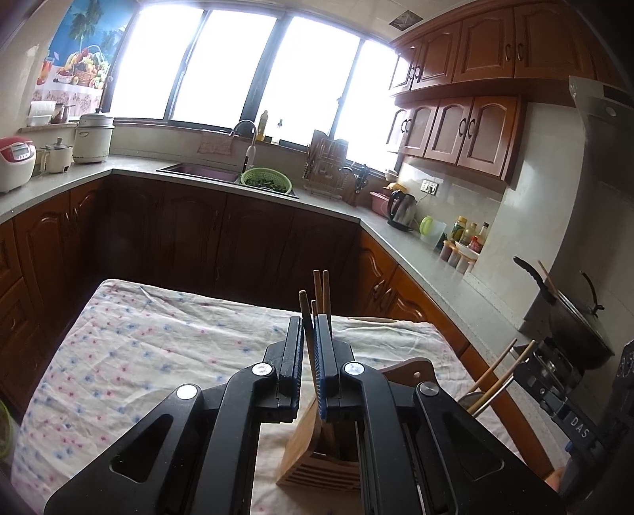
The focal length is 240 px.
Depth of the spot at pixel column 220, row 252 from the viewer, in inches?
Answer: Depth: 50.1 inches.
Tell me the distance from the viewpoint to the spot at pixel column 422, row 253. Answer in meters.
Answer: Estimated at 1.041 meters.
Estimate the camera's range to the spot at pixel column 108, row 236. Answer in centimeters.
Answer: 109.3 centimeters, roughly.
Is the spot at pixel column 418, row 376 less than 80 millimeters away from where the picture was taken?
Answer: No.
